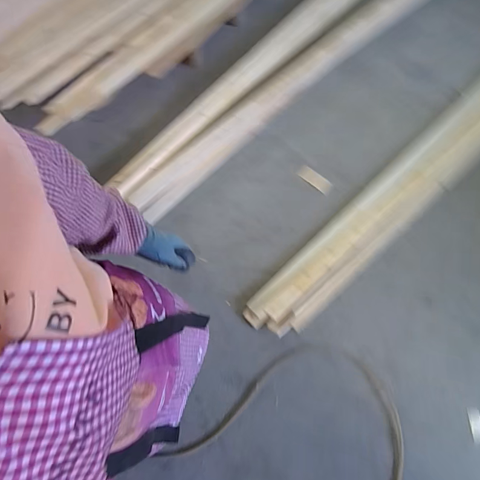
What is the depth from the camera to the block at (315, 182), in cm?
156.3
